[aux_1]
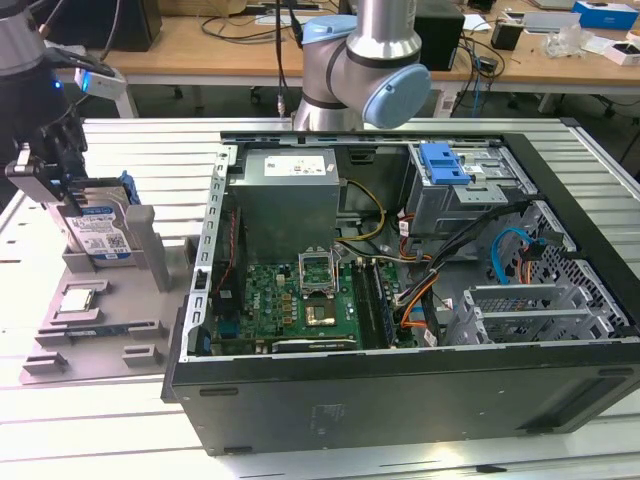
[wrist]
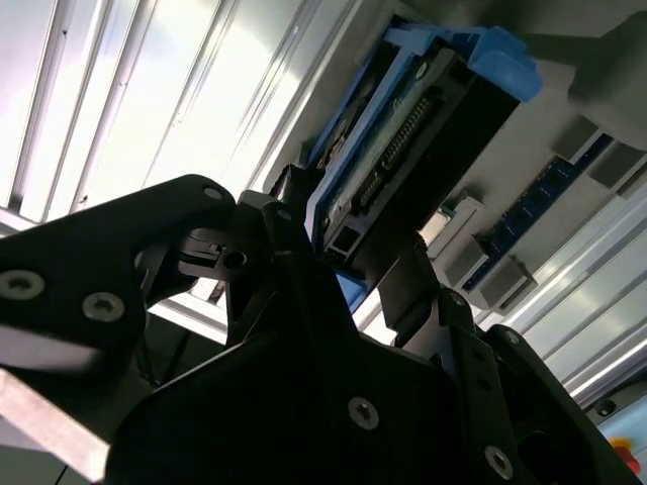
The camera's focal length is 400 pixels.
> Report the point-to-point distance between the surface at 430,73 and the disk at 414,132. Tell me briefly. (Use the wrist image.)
I'd say 1.9 centimetres.
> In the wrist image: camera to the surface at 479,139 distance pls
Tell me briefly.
Its depth is about 10.6 centimetres.
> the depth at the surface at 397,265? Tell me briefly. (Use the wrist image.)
Its depth is about 14.0 centimetres.
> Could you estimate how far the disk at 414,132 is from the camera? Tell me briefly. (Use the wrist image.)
I'd estimate 10.9 centimetres.
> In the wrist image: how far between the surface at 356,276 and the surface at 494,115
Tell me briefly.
6.0 centimetres or so.
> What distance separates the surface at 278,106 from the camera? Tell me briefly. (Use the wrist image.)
Roughly 25.5 centimetres from the viewpoint.
